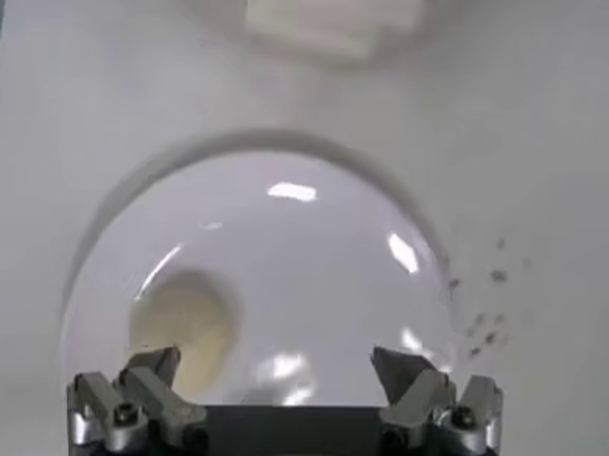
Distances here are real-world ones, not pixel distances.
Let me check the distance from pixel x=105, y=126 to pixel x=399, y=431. That's roughly 34.4cm.
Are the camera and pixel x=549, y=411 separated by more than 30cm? yep
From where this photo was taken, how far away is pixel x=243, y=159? About 40.1cm.
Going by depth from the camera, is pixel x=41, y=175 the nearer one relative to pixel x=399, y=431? nope
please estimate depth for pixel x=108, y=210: Roughly 39.8cm from the viewpoint.
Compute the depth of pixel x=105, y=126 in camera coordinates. It's about 40.0cm away.
